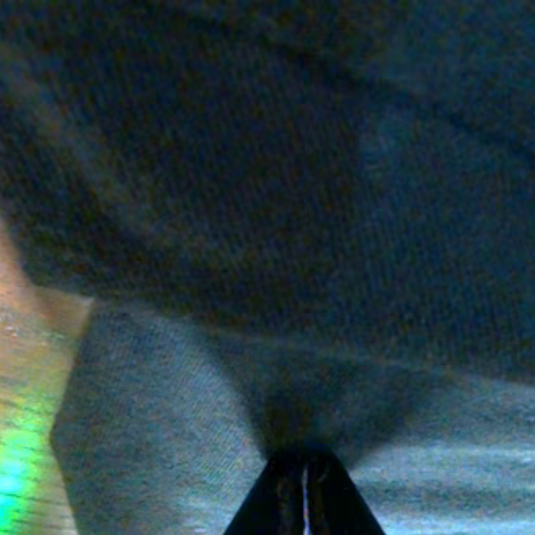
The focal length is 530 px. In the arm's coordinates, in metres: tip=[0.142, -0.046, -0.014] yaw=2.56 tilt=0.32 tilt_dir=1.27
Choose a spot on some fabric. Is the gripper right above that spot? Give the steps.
Fabric: pixel (431, 222)
Spot straight below the gripper: (301, 473)
Offset right in the image ≈ 0.015 m
Offset up in the image ≈ 0.053 m
Image right, in the arm's axes = (cos(yaw), sin(yaw)) = (cos(2.56), sin(2.56)) = (-0.836, 0.549)
Image up, in the arm's axes = (-sin(yaw), cos(yaw)) = (-0.549, -0.836)
Move = offset right × image right + offset up × image up = 0.015 × (-0.836, 0.549) + 0.053 × (-0.549, -0.836) = (-0.042, -0.036) m
Target = tip + move = (0.142, -0.046) + (-0.042, -0.036) = (0.100, -0.082) m
Distance to move = √((-0.042)² + (-0.036)²) = 0.055 m
Lined up (within 0.02 m)? 0.055 ≥ 0.02, so no
